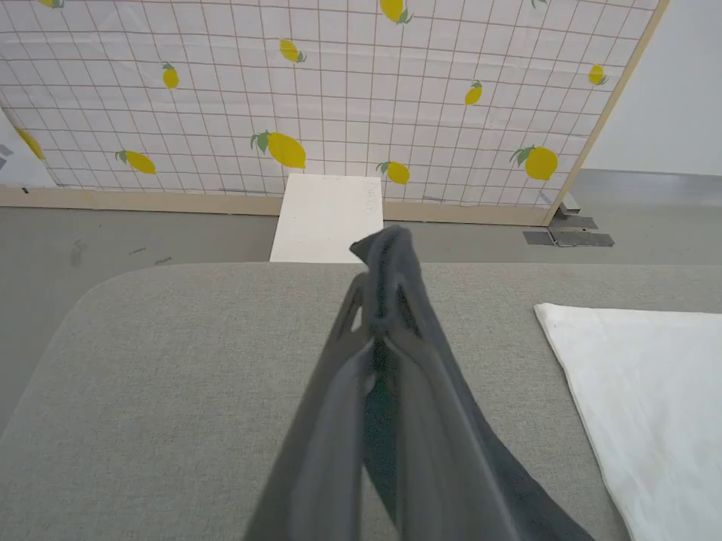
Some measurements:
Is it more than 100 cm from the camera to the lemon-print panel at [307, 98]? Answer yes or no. No
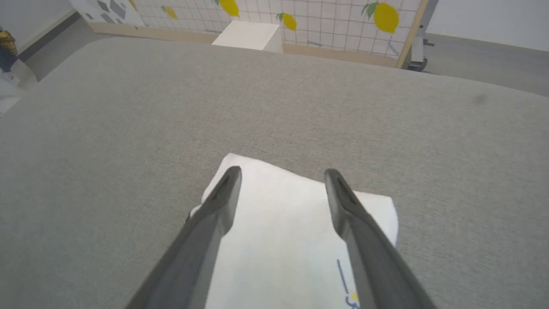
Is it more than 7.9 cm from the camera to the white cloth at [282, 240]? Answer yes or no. Yes
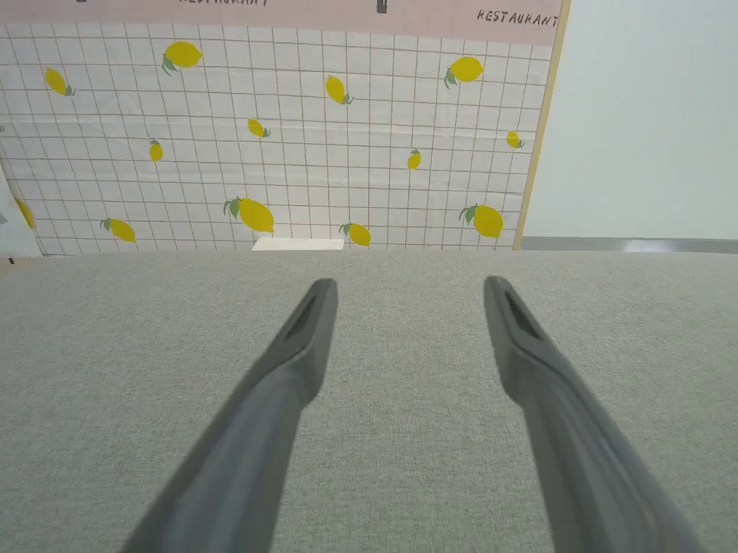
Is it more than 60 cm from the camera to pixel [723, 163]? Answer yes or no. Yes
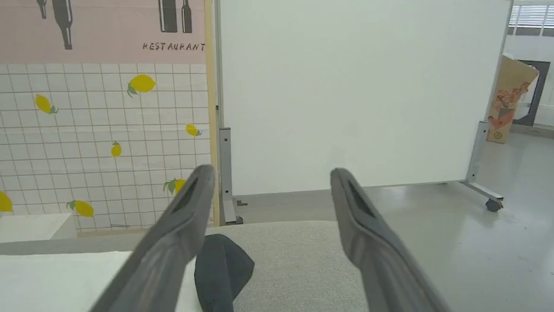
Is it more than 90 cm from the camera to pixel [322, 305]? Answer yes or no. No
